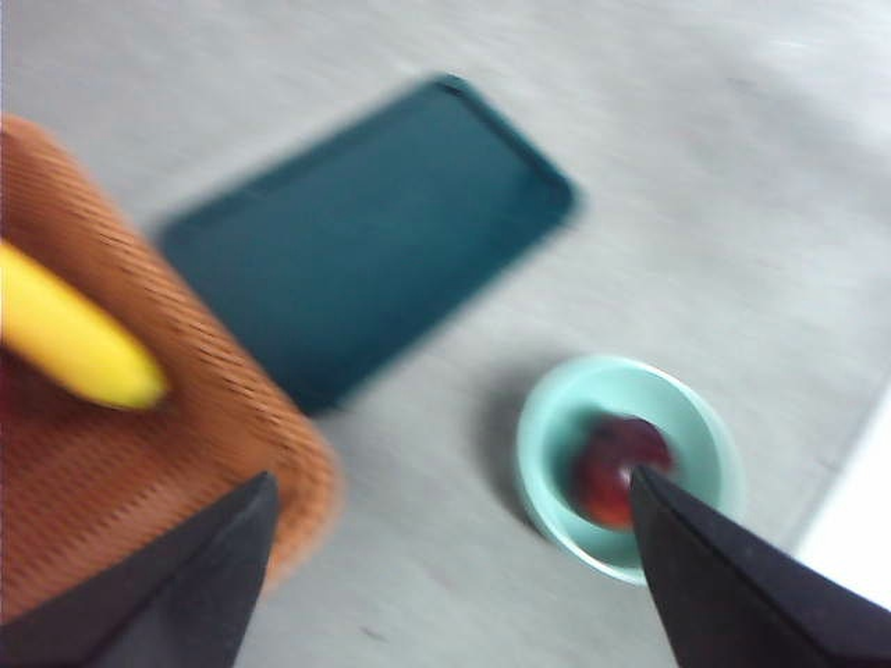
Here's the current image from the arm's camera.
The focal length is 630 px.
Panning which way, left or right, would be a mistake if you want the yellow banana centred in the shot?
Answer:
right
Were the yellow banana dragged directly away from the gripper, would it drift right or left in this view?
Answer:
left
